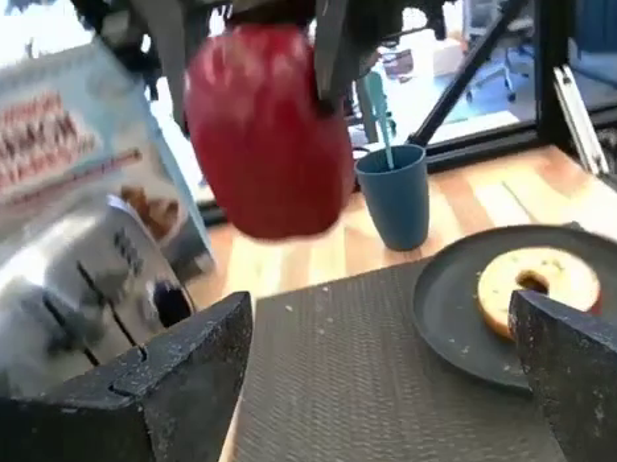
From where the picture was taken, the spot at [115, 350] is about 32.4 cm away.
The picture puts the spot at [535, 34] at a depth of 53.7 cm.
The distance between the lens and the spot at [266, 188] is 16.7 cm.
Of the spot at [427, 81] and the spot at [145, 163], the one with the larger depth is the spot at [427, 81].
